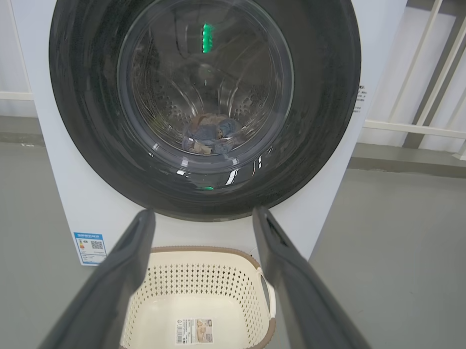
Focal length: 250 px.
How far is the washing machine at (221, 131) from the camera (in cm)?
43.4
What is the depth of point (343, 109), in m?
0.366
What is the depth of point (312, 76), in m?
0.358
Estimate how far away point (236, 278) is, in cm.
53.9
